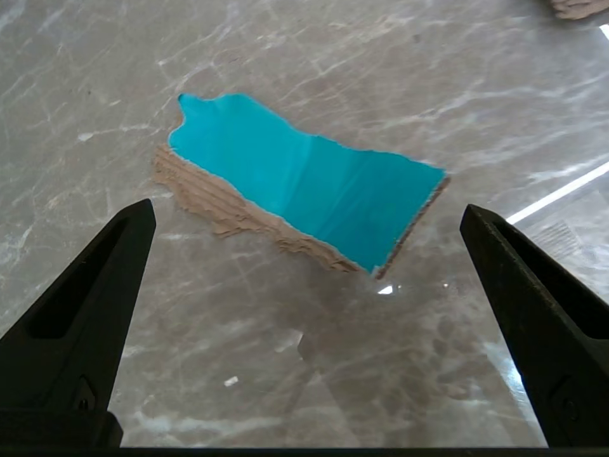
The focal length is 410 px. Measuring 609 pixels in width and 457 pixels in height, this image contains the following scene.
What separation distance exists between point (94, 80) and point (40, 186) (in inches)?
2.31

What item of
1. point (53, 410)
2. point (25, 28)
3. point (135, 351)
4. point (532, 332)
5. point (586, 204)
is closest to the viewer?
point (53, 410)

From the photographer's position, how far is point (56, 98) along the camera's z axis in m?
0.198

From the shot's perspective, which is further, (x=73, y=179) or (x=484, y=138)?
(x=73, y=179)

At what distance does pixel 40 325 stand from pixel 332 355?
105 millimetres

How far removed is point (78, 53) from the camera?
19.8cm

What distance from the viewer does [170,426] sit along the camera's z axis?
0.165 m

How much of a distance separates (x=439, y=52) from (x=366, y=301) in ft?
0.320

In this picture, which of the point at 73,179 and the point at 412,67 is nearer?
the point at 412,67

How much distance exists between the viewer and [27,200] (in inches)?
7.66

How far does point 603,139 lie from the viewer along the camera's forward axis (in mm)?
145

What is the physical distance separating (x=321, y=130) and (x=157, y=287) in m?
0.096

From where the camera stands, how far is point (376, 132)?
162 mm

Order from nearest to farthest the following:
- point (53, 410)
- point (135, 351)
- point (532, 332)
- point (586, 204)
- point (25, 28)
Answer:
point (53, 410) → point (532, 332) → point (586, 204) → point (135, 351) → point (25, 28)

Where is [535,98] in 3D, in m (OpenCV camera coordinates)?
(0.081, -0.046, 0.151)

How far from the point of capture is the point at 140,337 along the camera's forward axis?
0.566ft

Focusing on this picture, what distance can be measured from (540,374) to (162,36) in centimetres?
19.4

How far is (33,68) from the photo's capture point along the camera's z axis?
204 millimetres

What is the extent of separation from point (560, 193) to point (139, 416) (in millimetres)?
183

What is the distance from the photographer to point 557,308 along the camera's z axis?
8.0cm

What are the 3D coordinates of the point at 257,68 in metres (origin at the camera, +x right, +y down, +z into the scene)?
(-0.021, -0.068, 0.176)

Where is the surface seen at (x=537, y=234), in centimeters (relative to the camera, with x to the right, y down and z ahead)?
(7.9, 0.2, 14.6)

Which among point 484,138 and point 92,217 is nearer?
point 484,138
